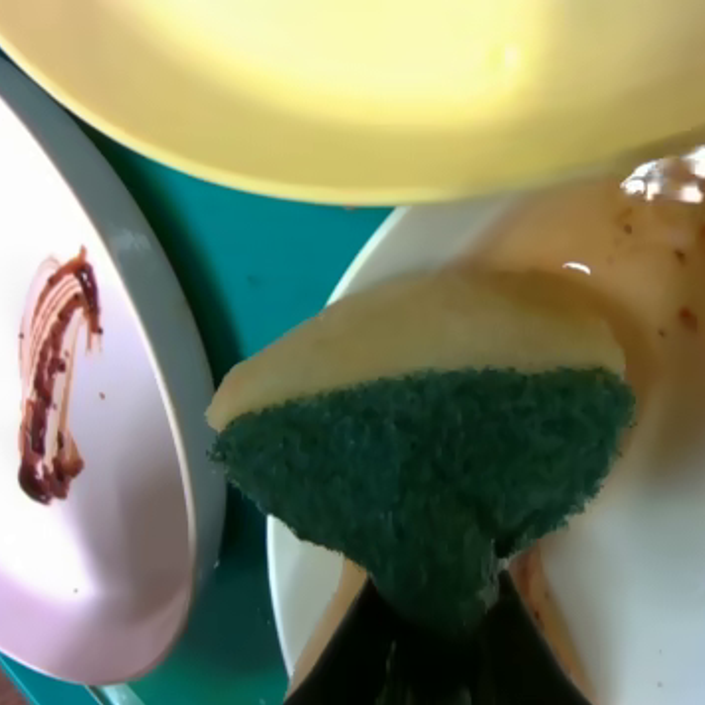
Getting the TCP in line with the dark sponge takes 0 centimetres left and 3 centimetres up.
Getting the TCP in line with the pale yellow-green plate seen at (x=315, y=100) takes 2 centimetres left and 7 centimetres up.
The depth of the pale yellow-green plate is 10 centimetres.
